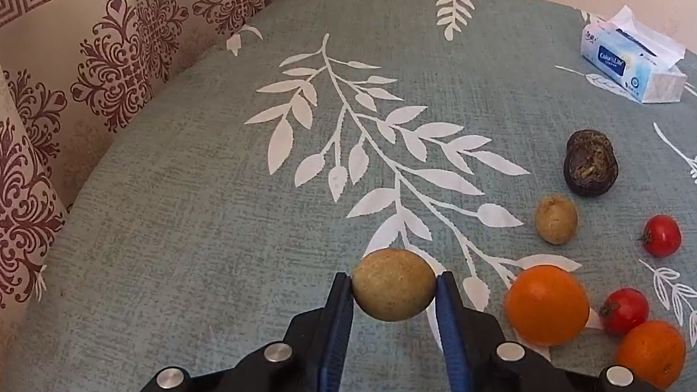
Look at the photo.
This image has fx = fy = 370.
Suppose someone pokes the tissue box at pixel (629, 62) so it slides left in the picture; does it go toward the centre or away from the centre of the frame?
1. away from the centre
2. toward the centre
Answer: 2.
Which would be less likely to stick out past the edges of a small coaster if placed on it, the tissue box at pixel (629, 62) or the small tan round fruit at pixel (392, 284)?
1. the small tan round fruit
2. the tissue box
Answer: 1.
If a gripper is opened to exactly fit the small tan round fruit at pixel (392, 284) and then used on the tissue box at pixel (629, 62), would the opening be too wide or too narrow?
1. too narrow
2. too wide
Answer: 1.
